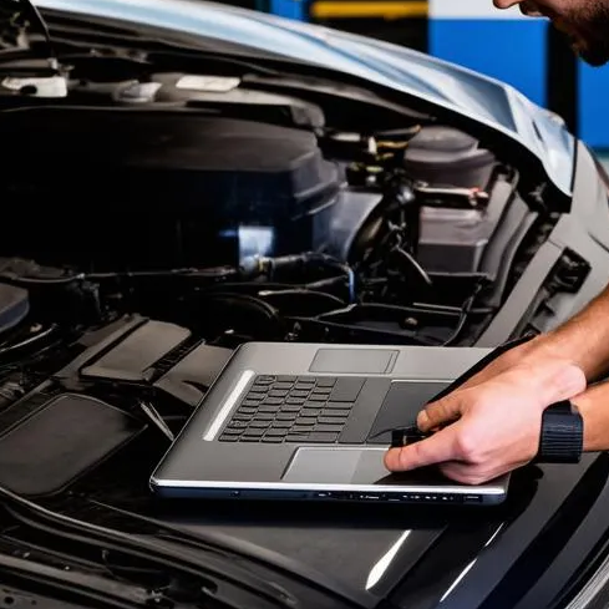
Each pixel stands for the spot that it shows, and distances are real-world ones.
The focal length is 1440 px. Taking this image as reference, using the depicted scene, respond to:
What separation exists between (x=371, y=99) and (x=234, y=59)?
31 cm

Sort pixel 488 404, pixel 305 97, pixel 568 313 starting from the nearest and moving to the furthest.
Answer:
pixel 488 404
pixel 568 313
pixel 305 97

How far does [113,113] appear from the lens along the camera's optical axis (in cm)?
231

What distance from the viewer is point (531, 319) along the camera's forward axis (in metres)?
1.85

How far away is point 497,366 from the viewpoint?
1492 mm

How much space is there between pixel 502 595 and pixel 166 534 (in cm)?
30

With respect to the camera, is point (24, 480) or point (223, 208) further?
point (223, 208)

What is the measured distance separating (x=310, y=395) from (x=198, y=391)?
0.14 meters

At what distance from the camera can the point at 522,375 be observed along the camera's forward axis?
1322mm

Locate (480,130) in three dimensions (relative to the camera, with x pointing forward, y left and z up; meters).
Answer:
(2.51, -0.31, 0.31)

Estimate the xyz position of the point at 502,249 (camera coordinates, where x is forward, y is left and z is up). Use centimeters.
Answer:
(206, -28, 8)

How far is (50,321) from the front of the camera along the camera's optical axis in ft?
6.10

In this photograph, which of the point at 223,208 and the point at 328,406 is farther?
the point at 223,208

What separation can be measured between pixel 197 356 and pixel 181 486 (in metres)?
0.36

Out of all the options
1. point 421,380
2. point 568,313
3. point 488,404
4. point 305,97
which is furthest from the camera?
point 305,97

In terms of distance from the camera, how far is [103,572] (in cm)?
125

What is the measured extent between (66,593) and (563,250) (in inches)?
42.6

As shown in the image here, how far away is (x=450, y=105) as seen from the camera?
2.54m

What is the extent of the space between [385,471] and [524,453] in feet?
0.45

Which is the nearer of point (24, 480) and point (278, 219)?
point (24, 480)

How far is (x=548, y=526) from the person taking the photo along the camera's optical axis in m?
1.36

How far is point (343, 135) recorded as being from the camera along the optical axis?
2540mm

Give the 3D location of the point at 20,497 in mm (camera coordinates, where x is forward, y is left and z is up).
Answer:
(1361, 256, -173)
